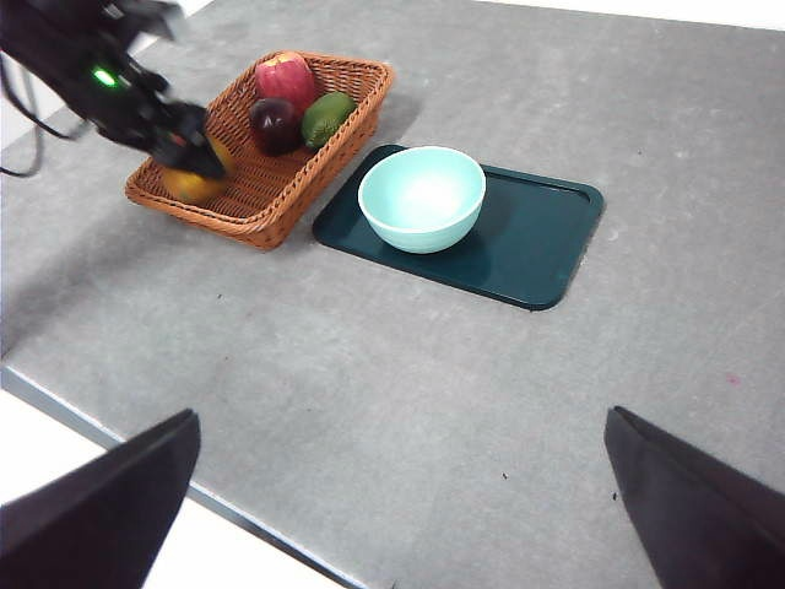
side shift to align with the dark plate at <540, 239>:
13.3 cm to the right
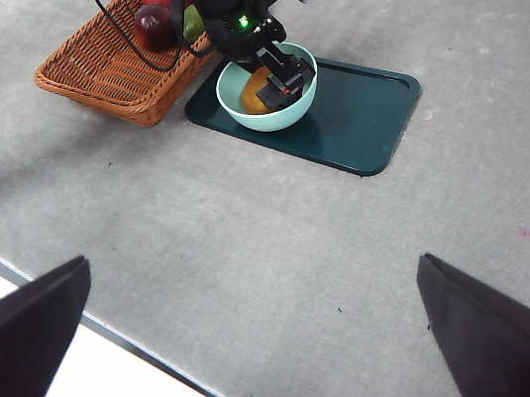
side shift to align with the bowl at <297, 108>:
4.8 cm to the right
